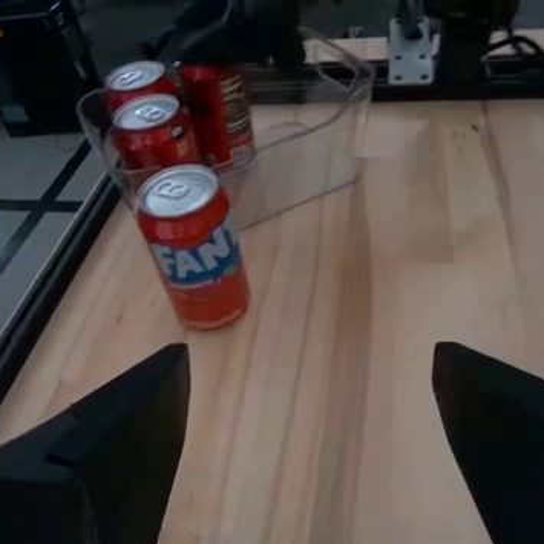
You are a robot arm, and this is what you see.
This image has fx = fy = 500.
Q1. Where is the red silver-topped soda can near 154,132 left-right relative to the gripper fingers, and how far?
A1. left 96mm

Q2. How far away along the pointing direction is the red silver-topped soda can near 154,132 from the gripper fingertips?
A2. ~310mm

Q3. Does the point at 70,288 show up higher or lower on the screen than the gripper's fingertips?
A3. higher

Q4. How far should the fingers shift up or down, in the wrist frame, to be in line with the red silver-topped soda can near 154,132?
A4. up 32mm

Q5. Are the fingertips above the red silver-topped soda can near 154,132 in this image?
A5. no

